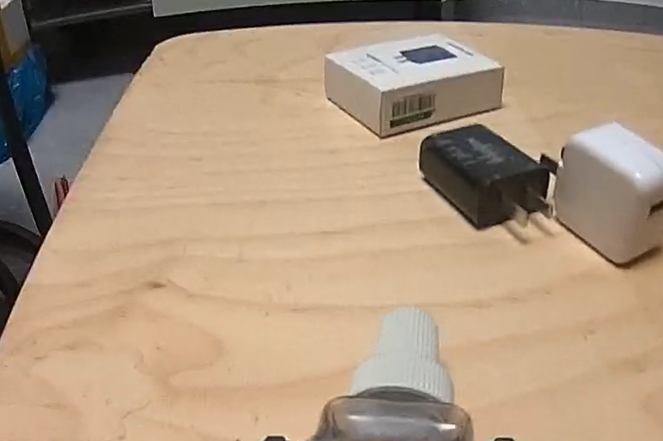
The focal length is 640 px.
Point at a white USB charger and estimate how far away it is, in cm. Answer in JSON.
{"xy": [622, 190], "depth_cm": 21.8}
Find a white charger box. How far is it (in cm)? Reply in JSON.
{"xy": [416, 81], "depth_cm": 29.6}
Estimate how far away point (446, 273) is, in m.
0.232
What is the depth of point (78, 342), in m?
0.201
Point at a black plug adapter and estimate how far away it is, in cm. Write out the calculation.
Position in the image: (480, 173)
Edges: (419, 148), (548, 210)
Apparent size = √((548 - 419)² + (210 - 148)²) = 143 px
Actual size ≈ 5.9 cm
Depth = focal length × actual size / apparent size = 640 × 5.9 / 143 = 26.4 cm
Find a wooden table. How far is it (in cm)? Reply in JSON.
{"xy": [222, 255], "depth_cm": 23.7}
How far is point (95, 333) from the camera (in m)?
0.205
